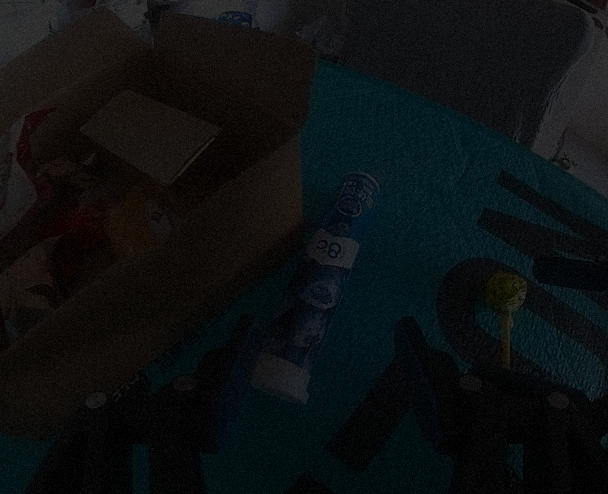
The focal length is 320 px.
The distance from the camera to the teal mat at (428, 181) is 9.3 in.
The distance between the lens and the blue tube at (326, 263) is 6.3 in.
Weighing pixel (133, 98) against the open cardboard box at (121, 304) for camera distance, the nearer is the open cardboard box at (121, 304).
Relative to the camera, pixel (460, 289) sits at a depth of 7.1 in.
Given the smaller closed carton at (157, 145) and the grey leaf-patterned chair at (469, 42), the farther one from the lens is the grey leaf-patterned chair.
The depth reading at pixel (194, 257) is 4.9 in.
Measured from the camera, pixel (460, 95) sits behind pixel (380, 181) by 7.3 in.
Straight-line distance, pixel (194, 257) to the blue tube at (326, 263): 2.7 in.
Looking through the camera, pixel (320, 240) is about 6.7 in away.
